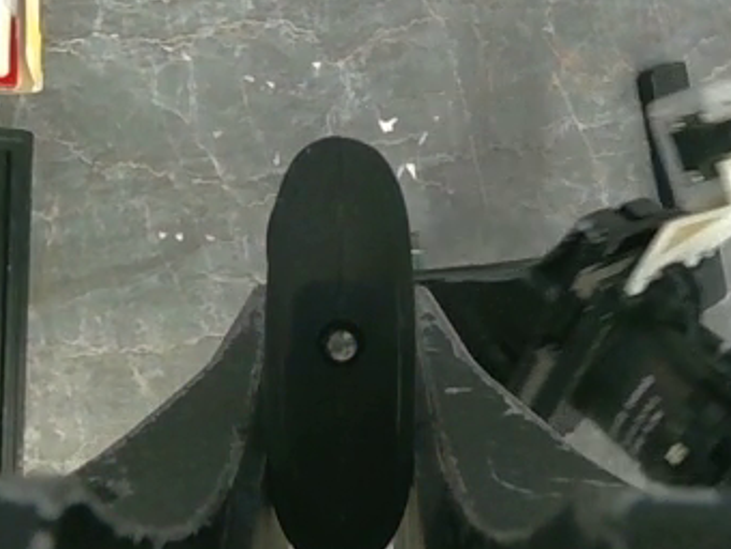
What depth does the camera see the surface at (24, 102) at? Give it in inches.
13.0
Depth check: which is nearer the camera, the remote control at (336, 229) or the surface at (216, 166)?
remote control at (336, 229)
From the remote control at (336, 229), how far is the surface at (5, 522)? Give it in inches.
2.4
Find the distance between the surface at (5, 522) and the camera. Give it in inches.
1.4
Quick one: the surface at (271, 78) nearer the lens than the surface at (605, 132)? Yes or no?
yes
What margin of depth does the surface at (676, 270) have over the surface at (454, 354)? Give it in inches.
9.0
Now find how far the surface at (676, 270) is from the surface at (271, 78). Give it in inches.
7.1
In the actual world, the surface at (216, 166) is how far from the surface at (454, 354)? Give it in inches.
11.0
